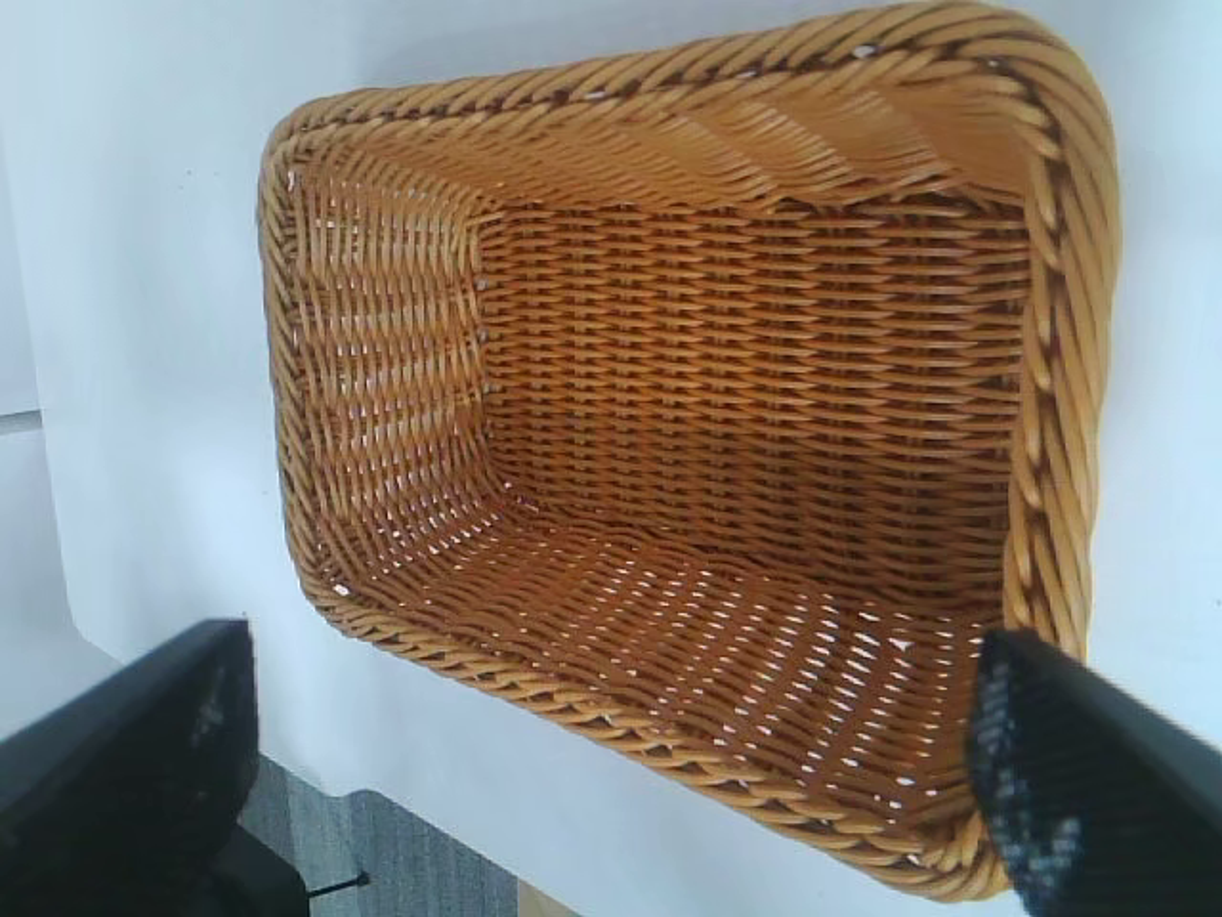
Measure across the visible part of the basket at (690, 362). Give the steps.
Physical size ≈ 18.5 cm
Opposite edges: (689, 44), (689, 784)
Size in the image = 784 − 44 = 740 px
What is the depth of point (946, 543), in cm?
28.9
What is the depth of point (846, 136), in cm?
23.8
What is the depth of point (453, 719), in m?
0.483
